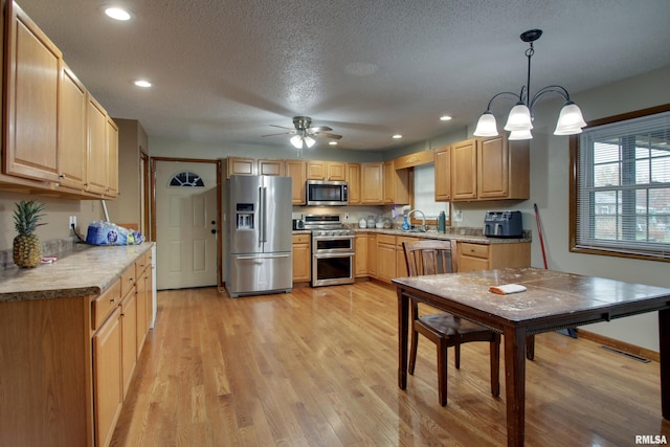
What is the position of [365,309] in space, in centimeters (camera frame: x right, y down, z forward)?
(37, 103, 430)

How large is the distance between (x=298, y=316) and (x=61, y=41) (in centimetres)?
312

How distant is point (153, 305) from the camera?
3.69 m

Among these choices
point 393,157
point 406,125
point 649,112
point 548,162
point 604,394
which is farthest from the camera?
point 393,157

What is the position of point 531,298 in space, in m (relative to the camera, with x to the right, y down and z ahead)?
(1.01, 0.39, 1.83)

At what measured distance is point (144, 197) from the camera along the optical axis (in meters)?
5.15

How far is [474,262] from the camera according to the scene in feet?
12.6

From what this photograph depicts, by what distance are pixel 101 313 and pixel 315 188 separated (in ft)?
14.7

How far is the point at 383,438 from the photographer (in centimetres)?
186

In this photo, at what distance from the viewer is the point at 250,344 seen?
3.16 metres

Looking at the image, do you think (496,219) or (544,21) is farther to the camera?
(496,219)

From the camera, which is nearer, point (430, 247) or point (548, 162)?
point (430, 247)

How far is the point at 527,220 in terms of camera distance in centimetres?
390

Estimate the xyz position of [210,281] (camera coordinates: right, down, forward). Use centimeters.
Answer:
(-197, 91, 566)

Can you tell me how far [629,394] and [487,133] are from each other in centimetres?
190

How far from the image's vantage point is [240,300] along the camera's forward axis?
4.74 m

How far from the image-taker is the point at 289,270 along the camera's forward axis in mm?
5172

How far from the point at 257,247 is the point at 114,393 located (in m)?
3.25

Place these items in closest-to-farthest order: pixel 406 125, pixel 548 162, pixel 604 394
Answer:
pixel 604 394, pixel 548 162, pixel 406 125

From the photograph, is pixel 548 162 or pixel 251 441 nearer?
pixel 251 441

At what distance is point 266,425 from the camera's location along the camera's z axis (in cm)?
198

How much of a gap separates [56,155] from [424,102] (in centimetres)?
310

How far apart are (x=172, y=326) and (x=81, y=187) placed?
187cm
